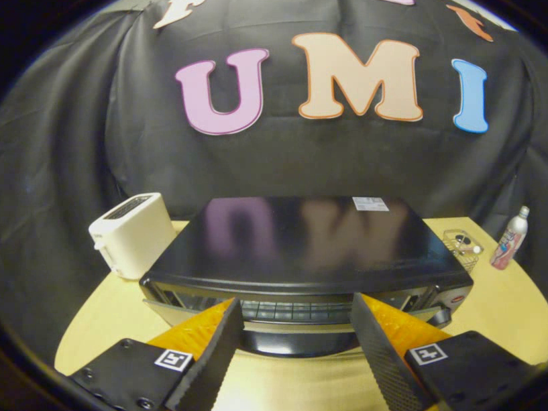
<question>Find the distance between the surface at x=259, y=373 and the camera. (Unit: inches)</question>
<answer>It's roughly 8.7 in from the lens.</answer>
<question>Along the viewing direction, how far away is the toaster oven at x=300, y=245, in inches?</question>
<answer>The depth is 8.5 in.</answer>
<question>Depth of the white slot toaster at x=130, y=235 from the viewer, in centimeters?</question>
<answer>I'd estimate 40.2 cm.</answer>
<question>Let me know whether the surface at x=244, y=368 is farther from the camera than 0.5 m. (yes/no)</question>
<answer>No.</answer>
